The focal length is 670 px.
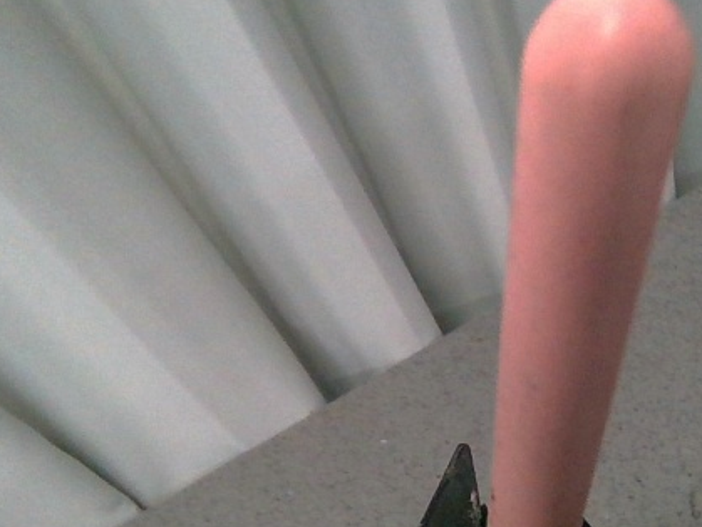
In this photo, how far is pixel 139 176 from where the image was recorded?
406mm

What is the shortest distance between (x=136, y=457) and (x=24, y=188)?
246 millimetres

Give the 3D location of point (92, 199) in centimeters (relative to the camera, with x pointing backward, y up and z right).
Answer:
(-38.9, 3.4, -14.2)

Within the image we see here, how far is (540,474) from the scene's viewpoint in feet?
0.180

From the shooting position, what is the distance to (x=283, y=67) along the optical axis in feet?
1.283

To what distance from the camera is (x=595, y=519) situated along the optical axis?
37.3 centimetres

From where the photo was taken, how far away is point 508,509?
0.059 m

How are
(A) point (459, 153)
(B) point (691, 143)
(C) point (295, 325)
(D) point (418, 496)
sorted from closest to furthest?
(D) point (418, 496)
(A) point (459, 153)
(C) point (295, 325)
(B) point (691, 143)

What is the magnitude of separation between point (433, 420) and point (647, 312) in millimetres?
176

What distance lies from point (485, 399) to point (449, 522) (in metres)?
0.410

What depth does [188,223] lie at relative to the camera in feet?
1.447

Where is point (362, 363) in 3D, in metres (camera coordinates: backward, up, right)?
(-0.555, -0.084, 0.010)

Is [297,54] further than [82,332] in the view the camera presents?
No

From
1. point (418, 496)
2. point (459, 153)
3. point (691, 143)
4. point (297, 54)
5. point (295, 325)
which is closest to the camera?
point (297, 54)

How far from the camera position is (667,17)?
0.039 metres

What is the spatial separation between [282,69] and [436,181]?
15.7cm

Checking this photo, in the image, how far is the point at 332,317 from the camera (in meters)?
0.522

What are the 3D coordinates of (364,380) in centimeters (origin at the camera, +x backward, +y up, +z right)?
(-56.5, -10.0, 1.2)

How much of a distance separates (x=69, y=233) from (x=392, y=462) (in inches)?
10.02

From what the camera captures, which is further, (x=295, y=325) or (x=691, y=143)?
(x=691, y=143)

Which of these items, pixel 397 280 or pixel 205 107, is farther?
pixel 397 280

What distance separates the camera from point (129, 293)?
420 mm

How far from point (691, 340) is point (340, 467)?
263mm
